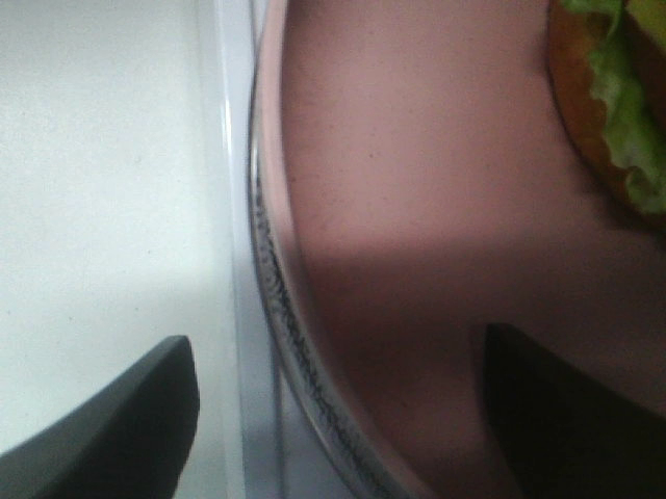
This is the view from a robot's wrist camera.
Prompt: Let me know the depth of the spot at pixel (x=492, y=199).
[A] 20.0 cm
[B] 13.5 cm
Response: B

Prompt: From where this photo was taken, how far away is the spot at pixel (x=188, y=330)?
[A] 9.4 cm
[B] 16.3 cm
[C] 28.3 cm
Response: B

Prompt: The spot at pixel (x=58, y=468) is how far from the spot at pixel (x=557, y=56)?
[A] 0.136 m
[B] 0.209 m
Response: A

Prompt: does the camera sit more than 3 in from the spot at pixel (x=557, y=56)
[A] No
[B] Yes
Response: B

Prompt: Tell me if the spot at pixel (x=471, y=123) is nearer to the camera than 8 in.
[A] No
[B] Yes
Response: B

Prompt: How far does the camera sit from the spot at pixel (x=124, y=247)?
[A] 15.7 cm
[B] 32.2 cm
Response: A

